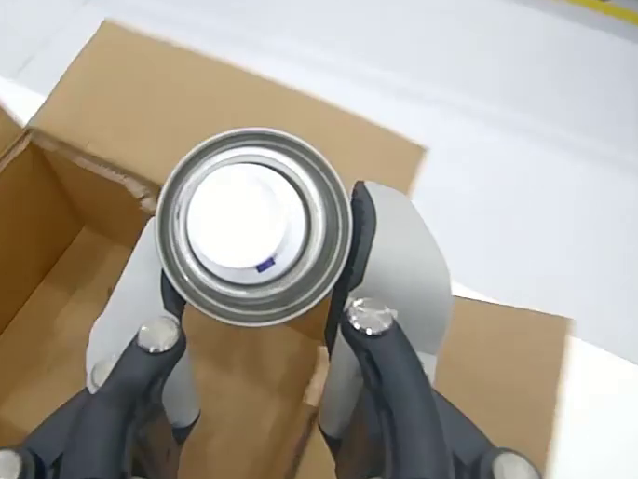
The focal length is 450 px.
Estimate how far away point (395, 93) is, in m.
1.448
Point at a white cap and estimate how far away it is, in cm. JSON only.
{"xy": [247, 219], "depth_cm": 10.2}
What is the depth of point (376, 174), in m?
0.337
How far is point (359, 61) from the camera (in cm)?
151.8
